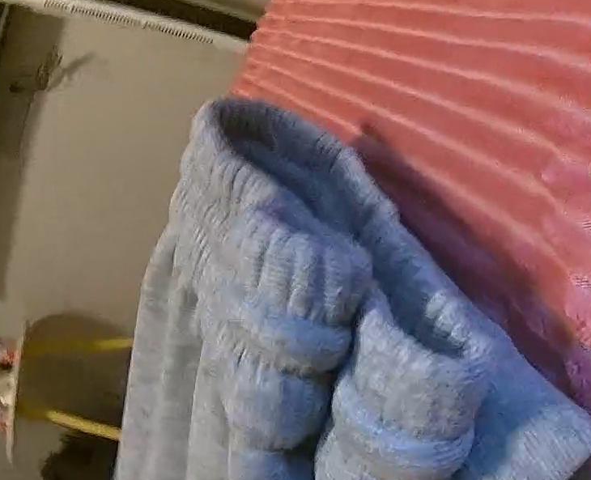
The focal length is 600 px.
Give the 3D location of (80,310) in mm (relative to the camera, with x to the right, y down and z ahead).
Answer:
(-830, 233, 2202)

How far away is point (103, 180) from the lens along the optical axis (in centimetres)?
203.1

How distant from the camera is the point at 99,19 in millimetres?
1796

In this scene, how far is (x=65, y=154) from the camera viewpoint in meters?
1.961

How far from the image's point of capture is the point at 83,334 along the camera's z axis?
7.357 ft

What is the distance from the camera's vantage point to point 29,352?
7.097 feet

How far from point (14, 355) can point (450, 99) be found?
2.059m

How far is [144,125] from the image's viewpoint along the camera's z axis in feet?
6.519

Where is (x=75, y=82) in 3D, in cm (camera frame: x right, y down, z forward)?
(-73.4, -54.4, 186.6)

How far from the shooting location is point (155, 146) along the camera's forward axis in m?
2.025

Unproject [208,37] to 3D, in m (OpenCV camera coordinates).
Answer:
(-0.265, -0.592, 1.672)

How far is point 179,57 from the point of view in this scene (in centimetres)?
191.1

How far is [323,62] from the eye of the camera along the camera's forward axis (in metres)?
0.375
